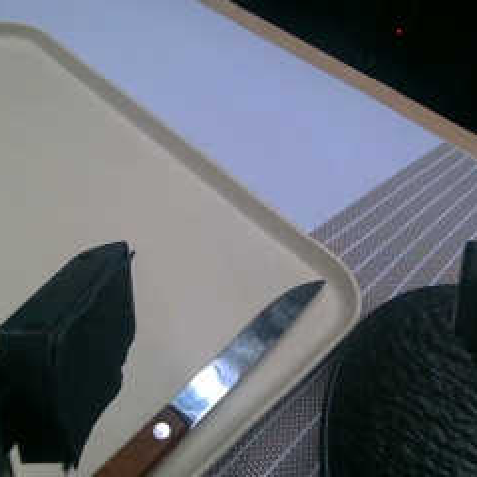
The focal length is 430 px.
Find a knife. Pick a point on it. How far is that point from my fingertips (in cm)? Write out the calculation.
Where the fingertips would meet: pixel (289, 263), depth ≈ 11.2 cm
Knife: pixel (183, 412), depth ≈ 17.0 cm
Forward = object depth − fingertip depth = 17.0 − 11.2 = 5.8 cm
Right of the fingertips ≈ -3.7 cm
Down from the fingertips ≈ 6.2 cm
Total distance = √(forward² + right² + down²) = √(5.8² + (-3.7)² + 6.2²) = 9.3 cm
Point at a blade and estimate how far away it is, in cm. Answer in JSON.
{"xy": [245, 350], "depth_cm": 19.7}
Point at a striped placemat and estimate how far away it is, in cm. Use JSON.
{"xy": [448, 203], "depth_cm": 33.2}
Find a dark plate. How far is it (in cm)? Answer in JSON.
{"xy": [418, 422], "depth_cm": 18.5}
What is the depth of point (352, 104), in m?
0.42
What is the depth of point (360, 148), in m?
0.36
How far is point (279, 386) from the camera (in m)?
0.19
